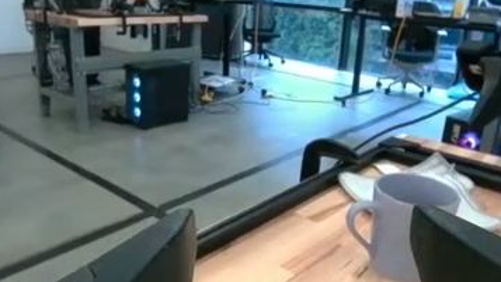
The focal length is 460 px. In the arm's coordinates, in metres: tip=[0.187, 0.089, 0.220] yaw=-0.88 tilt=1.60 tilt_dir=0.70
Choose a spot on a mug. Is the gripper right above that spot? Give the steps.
Mug: at (406, 187)
Going straight down, the gripper lands: below the image
Error right in the image ≈ 0.170 m
Error up in the image ≈ 0.384 m
Image right, in the arm's axes = (cos(yaw), sin(yaw)) = (cos(-0.88), sin(-0.88)) = (0.637, -0.771)
Image up, in the arm's axes = (-sin(yaw), cos(yaw)) = (0.771, 0.637)
Move = error right × image right + error up × image up = 0.170 × (0.637, -0.771) + 0.384 × (0.771, 0.637) = (0.404, 0.114) m
Target = tip + move = (0.187, 0.089) + (0.404, 0.114) = (0.591, 0.203) m
Distance to move = √(0.404² + 0.114²) = 0.420 m
Lined up (within 0.02 m)? 0.420 ≥ 0.02, so no
